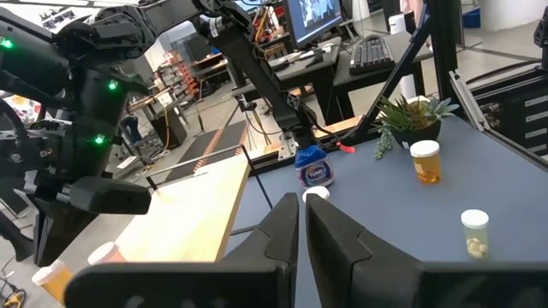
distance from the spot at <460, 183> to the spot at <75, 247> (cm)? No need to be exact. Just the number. 318
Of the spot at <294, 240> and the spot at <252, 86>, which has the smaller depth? spot at <294, 240>
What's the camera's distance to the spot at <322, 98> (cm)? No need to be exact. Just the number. 112
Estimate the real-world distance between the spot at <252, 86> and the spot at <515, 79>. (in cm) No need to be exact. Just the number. 85
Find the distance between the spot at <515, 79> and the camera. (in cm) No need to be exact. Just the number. 64
